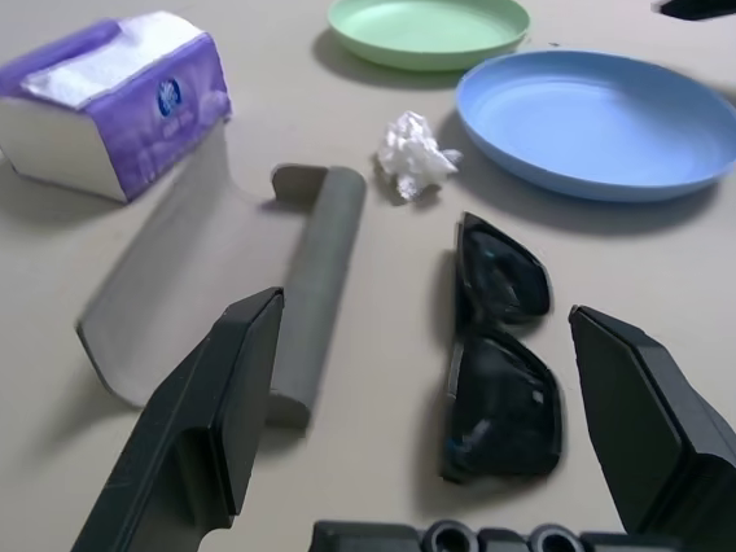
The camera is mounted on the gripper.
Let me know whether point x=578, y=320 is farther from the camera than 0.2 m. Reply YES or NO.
NO.
